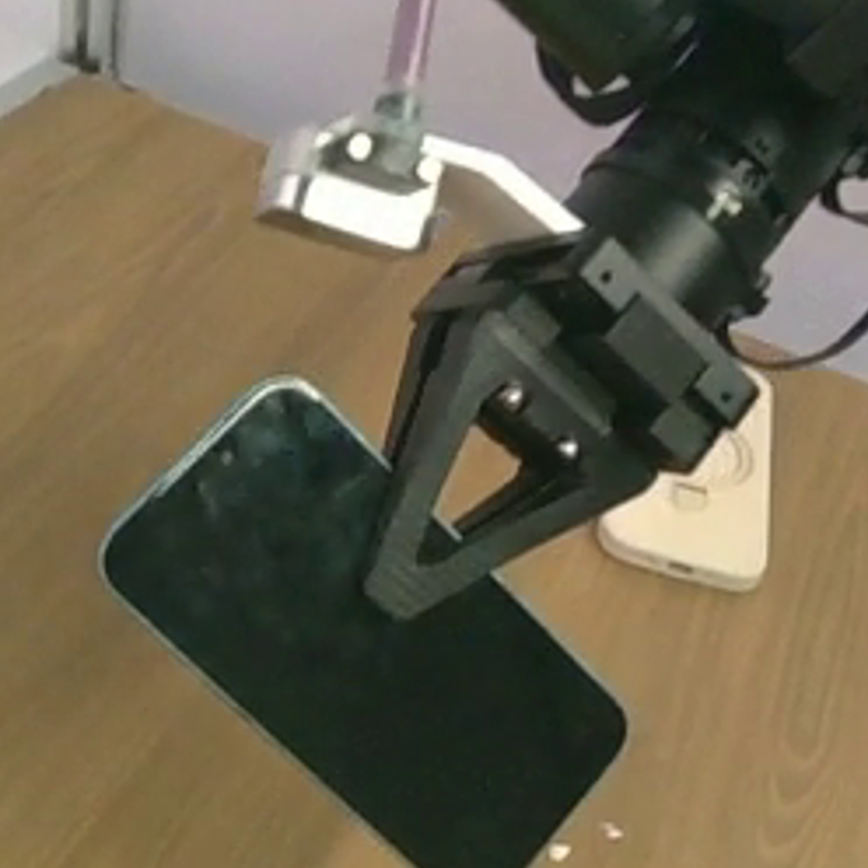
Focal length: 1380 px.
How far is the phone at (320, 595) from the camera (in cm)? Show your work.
True size ≈ 14.3 cm
Edge pixels: (185, 460), (554, 828)
Apparent size = √((554 − 185)² + (828 − 460)²) = 521 px
Depth = focal length × true size ÷ apparent size = 1380 × 14.3 ÷ 521 = 37.9 cm
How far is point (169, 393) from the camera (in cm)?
61.4
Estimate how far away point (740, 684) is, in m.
0.558
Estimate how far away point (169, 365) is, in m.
0.629
